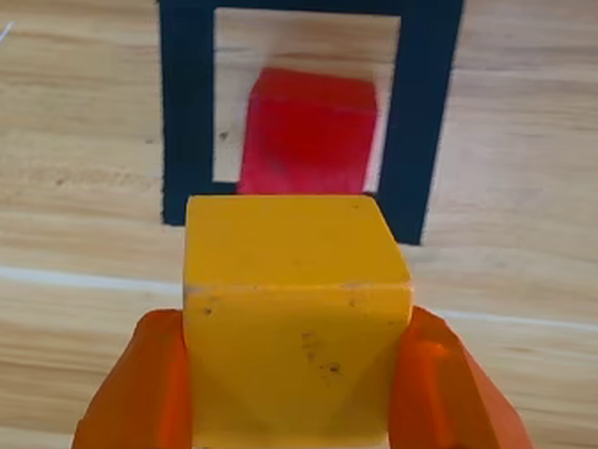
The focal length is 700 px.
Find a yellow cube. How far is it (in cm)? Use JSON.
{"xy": [297, 277], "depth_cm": 12.6}
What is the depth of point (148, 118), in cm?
25.8
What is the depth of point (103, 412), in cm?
11.0
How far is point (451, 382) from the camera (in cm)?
11.3
